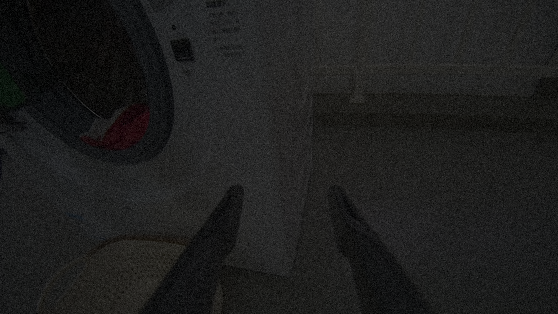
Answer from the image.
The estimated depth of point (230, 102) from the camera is 239 mm.
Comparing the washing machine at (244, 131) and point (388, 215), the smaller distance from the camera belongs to the washing machine at (244, 131).
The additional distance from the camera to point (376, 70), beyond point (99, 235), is 461 mm.
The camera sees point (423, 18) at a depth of 916 mm.
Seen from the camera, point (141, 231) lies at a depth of 493 mm.
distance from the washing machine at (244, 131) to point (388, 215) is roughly 541 mm
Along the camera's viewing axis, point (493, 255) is 493 mm out.
